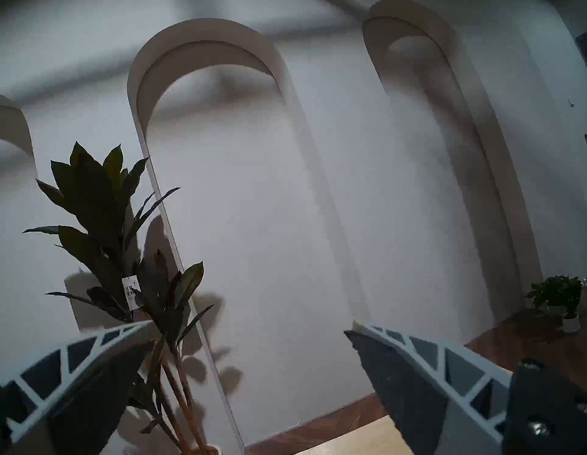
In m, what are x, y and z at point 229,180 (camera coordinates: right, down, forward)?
(-0.334, -0.255, 1.547)

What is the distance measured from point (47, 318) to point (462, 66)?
291.6cm

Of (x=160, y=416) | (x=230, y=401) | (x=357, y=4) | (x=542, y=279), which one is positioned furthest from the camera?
(x=542, y=279)

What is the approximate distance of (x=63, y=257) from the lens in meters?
1.13

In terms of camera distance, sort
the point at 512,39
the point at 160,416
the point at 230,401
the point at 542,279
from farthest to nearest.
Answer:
the point at 512,39 > the point at 542,279 > the point at 230,401 > the point at 160,416

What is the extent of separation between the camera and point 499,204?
2.02m

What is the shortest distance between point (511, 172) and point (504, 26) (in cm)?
125.9

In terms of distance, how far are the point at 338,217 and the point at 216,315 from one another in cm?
79.1

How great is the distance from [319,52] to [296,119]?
1.245 ft

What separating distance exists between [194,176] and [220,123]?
324 millimetres

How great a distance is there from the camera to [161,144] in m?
1.47

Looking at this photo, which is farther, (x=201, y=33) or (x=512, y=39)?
(x=512, y=39)

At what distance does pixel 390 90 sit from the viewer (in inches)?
73.81

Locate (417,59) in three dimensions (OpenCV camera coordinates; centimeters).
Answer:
(85.4, -113.8, 197.2)

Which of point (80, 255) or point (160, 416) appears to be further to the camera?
point (160, 416)

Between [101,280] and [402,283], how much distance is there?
4.496 feet

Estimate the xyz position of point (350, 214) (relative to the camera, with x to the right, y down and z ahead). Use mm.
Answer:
(284, -66, 1490)

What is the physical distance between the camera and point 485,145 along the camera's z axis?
1993 mm

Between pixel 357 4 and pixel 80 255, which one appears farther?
pixel 357 4

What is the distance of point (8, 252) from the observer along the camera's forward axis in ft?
3.87

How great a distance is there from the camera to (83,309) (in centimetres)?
111.5

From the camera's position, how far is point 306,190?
1.65m

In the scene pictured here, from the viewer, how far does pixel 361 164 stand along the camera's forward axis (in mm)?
1536
